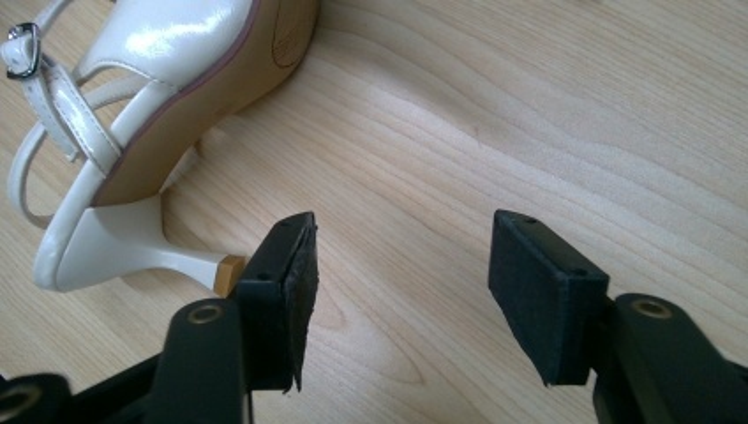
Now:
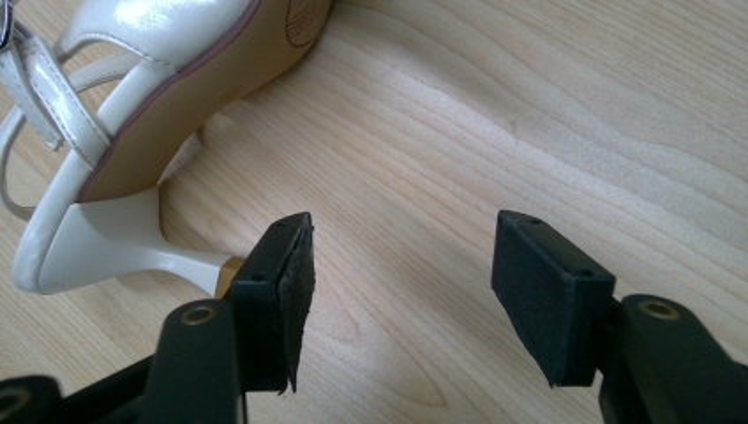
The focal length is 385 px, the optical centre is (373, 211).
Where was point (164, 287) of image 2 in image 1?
[166, 285]
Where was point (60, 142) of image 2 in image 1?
[77, 154]
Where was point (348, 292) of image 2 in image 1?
[334, 284]
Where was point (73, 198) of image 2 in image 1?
[88, 203]
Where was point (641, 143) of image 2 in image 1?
[587, 144]
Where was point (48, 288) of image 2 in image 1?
[65, 286]
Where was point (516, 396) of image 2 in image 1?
[485, 371]
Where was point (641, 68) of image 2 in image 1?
[585, 78]
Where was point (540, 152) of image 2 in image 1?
[500, 154]
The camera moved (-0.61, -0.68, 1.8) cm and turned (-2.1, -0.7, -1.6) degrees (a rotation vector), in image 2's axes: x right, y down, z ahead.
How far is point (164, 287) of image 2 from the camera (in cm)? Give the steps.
Match in image 1: (166, 285)
Lens distortion: small
With the camera's turn undone = (166, 285) rotated by (2.1, 0.7, 1.6) degrees = (171, 264)
Disparity in y = 264 - 287 = -23 px
Pixels from centre = 264 - 211 = 53 px
Depth = (focal length · move down - pixels from centre · move ahead) / disparity = (385 · (-0.68) - 53 · 1.8) / (-23) = (-261.8 - 95.4) / (-23) = -357.2 / (-23) = 15.5 cm
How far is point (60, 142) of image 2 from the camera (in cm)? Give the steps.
Match in image 1: (77, 154)
Lens distortion: small
With the camera's turn undone = (77, 154) rotated by (2.1, 0.7, 1.6) degrees = (84, 132)
Disparity in x = 84 - 60 = 24 px
Pixels from centre = 84 - 373 = -289 px
Depth = (focal length · move right - pixels from centre · move ahead) / disparity = (385 · (-0.61) - (-289) · 1.8) / 24 = (-234.85 - (-520.2)) / 24 = 285.35 / 24 = 11.9 cm
